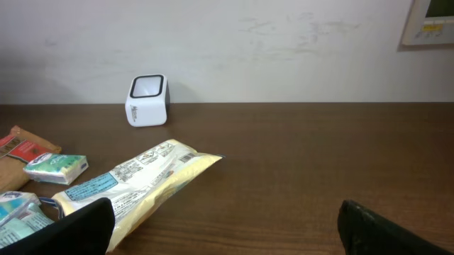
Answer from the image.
(1) Scanning this image right to left, as in Arabic, would you reach the packet at pixel [142, 181] after or before the centre?
Solution: After
(2) To push the barcode at pixel [186, 158] toward the gripper, which side of it should your hand go on, right or left, as seen from the camera?
Solution: Left
